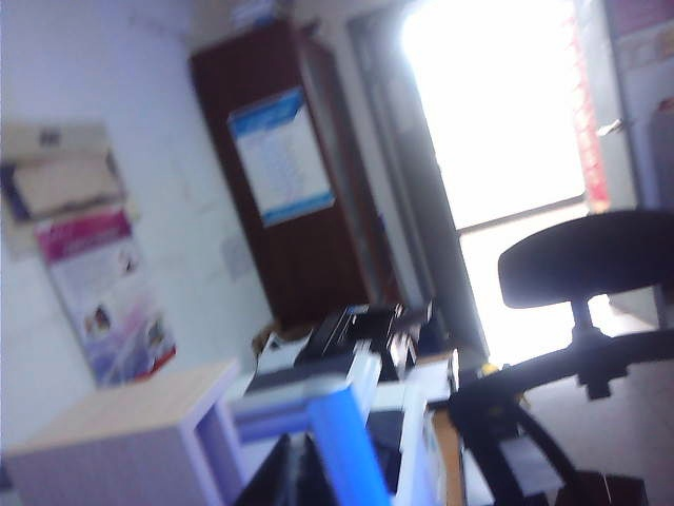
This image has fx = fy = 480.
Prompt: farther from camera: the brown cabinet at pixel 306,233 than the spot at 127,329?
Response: yes

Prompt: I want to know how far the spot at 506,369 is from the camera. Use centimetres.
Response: Close to 85 centimeters.

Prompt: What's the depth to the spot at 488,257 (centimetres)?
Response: Estimated at 312 centimeters.

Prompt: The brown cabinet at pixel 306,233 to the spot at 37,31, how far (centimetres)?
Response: 113 centimeters or so.

